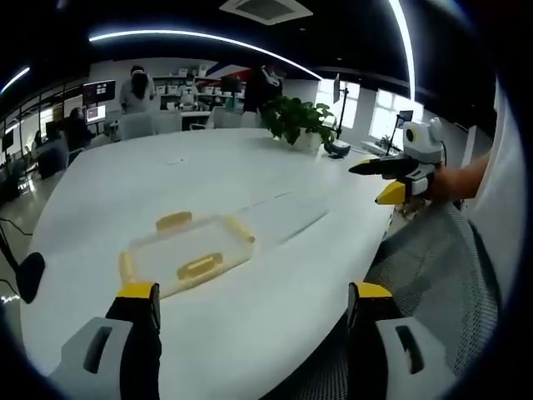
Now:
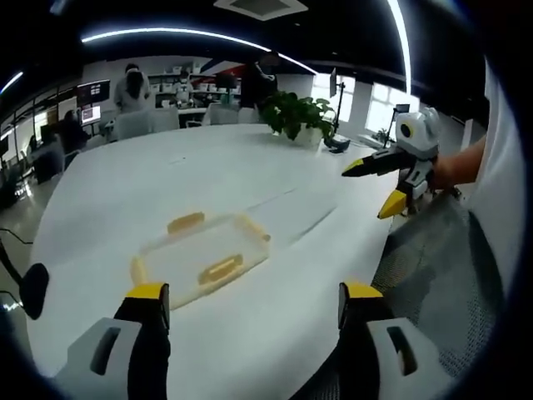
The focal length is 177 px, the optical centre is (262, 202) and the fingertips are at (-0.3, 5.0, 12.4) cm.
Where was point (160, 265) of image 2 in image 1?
[146, 260]
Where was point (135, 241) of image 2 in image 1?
[127, 236]
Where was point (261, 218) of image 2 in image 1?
[249, 220]
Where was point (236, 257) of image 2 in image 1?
[215, 256]
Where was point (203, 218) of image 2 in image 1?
[191, 218]
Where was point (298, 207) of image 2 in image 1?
[289, 210]
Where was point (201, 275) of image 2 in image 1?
[180, 270]
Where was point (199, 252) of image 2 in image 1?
[183, 250]
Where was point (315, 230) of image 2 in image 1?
[303, 234]
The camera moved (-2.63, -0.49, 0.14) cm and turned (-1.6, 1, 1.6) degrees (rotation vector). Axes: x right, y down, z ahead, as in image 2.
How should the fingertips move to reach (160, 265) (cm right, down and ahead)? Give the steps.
In image 1: (146, 260)
Lens distortion: too large to triangulate
Depth by eye ≈ 19.7 cm
Right of the camera ≈ -13.7 cm
Down from the camera ≈ 8.5 cm
Offset = (right, down, depth) − fingertips = (-13.7, 8.5, 19.7) − (-0.3, 5.0, 12.4) = (-13.4, 3.5, 7.3) cm
Between the fingers? no
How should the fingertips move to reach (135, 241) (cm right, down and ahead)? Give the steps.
In image 1: (127, 236)
Lens distortion: too large to triangulate
Depth by eye ≈ 22.1 cm
Right of the camera ≈ -20.0 cm
Down from the camera ≈ 6.2 cm
Offset = (right, down, depth) − fingertips = (-20.0, 6.2, 22.1) − (-0.3, 5.0, 12.4) = (-19.7, 1.2, 9.7) cm
Between the fingers? no
